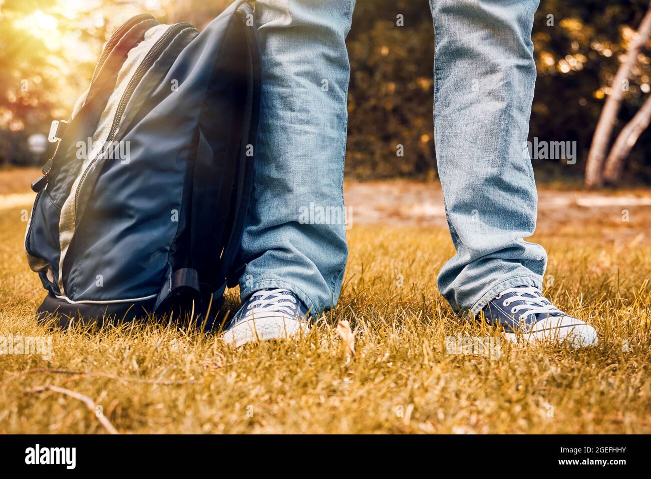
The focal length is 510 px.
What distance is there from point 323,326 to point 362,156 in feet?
22.9

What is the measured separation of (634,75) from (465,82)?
25.1 feet

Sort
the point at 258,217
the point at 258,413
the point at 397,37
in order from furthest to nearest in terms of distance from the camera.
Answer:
the point at 397,37, the point at 258,217, the point at 258,413

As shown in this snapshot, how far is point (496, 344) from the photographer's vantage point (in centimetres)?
115

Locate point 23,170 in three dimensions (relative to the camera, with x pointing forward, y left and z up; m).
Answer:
(13.00, 7.67, 1.75)

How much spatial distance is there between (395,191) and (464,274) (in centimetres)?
528

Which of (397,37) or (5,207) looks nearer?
(5,207)

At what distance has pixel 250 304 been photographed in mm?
1287

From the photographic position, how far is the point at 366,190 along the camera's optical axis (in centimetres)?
666

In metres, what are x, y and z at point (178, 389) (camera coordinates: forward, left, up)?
(0.93, 0.27, -0.27)

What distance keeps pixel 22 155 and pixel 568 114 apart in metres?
14.7

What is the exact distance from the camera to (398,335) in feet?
4.09

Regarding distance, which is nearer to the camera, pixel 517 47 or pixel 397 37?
pixel 517 47

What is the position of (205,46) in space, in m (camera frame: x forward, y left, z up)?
(1.30, 0.31, 0.49)

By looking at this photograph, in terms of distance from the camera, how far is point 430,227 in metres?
4.32

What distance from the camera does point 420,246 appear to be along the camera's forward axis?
2.71m

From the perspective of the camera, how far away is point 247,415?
86 centimetres

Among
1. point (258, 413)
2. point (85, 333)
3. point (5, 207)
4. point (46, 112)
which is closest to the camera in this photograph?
point (258, 413)

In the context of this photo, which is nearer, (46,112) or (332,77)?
(332,77)

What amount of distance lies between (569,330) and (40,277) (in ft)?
4.32

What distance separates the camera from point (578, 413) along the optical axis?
34.3 inches

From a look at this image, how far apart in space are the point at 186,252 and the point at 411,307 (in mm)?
675
